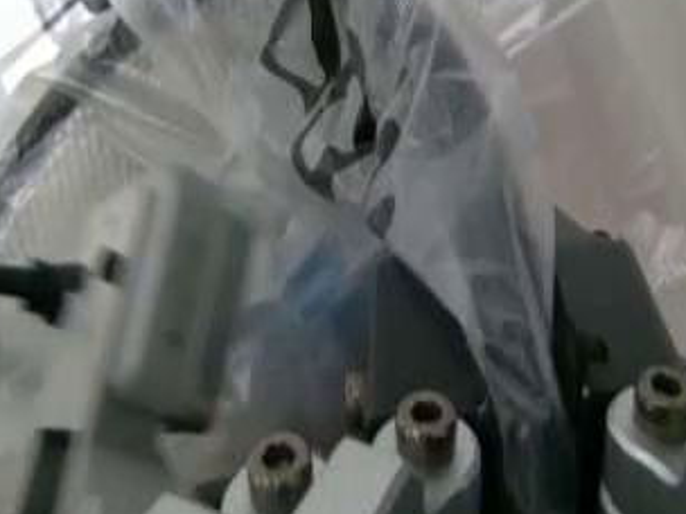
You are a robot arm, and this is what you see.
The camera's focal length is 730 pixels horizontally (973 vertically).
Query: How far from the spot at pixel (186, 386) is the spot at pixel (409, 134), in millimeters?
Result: 78 millimeters
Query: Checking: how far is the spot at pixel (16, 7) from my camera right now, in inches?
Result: 16.5 inches
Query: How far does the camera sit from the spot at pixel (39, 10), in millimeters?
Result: 412 millimeters
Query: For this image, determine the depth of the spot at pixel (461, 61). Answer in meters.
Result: 0.107 meters
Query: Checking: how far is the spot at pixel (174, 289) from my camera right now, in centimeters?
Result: 15.5 centimeters
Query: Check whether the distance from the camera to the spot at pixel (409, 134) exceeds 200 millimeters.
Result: Nope
